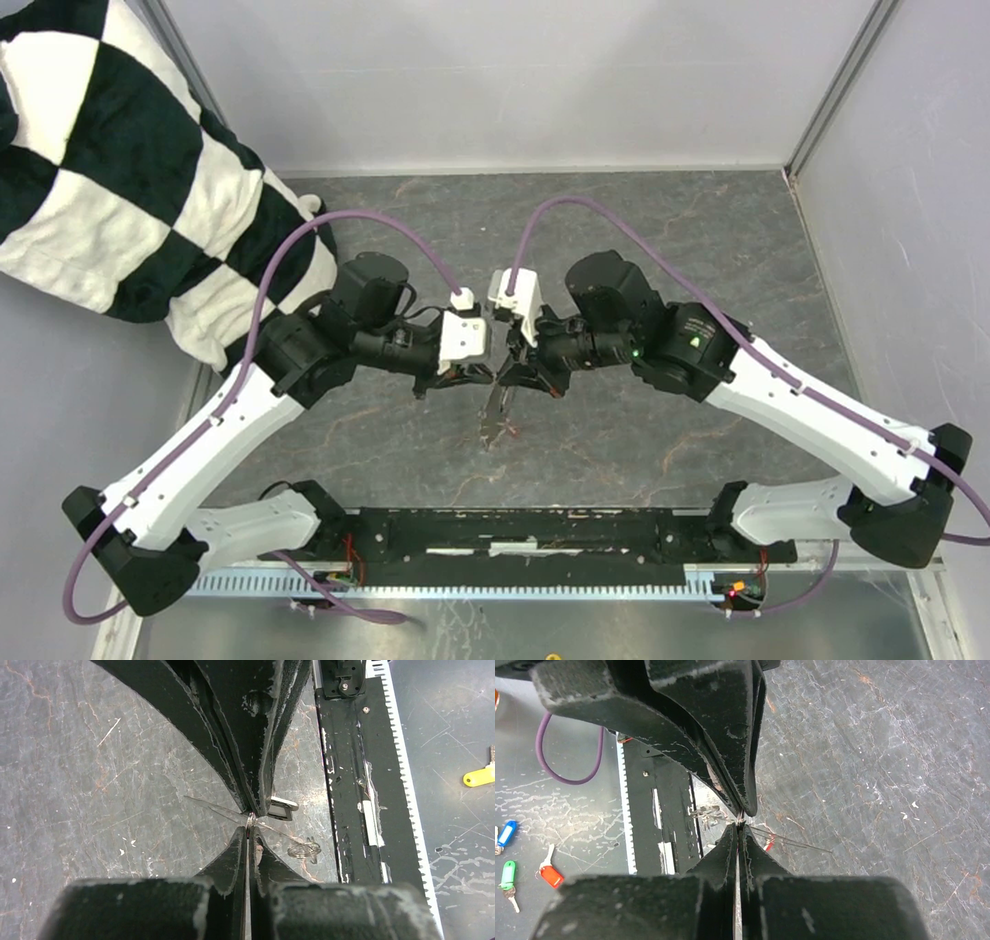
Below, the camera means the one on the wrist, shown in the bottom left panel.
> i need the depth for the surface at [41, 880]
Somewhere near 432 millimeters.
> i need the depth for the surface at [122, 792]
Somewhere near 448 millimeters.
> i need the depth for the yellow-tagged key located at [478, 776]
Somewhere near 377 millimeters.
> i need the depth for the surface at [366, 741]
Somewhere near 413 millimeters.
> i need the depth for the black base rail located at [350, 776]
Somewhere near 407 millimeters.
> i need the depth for the surface at [84, 771]
Somewhere near 467 millimeters.
> Identify the one closer to the camera: the surface at [289, 721] or the surface at [478, 905].
The surface at [289, 721] is in front.
